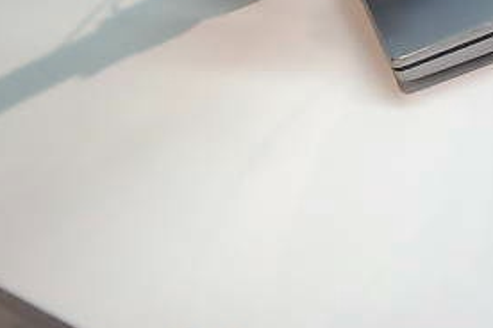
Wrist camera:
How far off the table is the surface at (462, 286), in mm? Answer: 0 millimetres
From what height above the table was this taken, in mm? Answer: 213 millimetres
